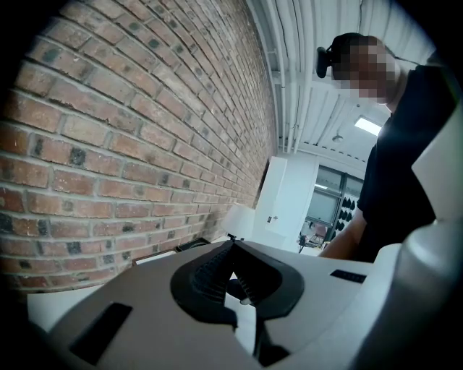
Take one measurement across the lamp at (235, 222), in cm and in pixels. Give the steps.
Physical span ~ 18.8 cm
Edges: (222, 220), (252, 225)
Span in the image = sqrt((252 - 222)**2 + (225 - 220)**2) = 30 px
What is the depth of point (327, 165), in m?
2.545
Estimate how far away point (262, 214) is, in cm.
166.2
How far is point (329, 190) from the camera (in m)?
2.475
